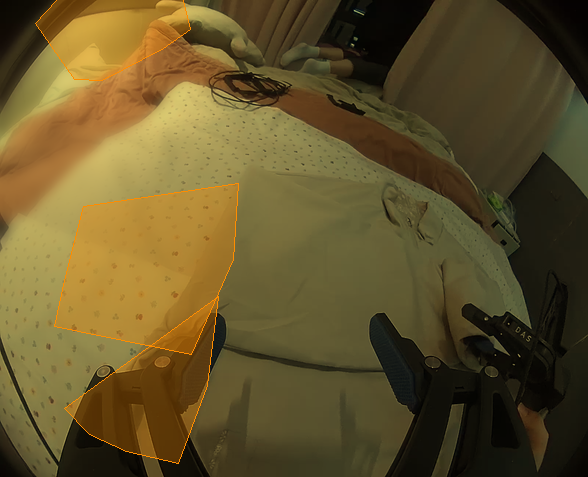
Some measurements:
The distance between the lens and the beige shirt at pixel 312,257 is 0.27 m.
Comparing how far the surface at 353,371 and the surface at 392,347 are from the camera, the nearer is the surface at 392,347.
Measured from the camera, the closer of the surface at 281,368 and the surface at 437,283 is the surface at 281,368.
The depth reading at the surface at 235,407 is 0.15 m.
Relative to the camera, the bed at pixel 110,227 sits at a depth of 0.21 m.
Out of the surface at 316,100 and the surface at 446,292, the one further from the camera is the surface at 316,100.
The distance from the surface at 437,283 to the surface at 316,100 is 0.56 m.
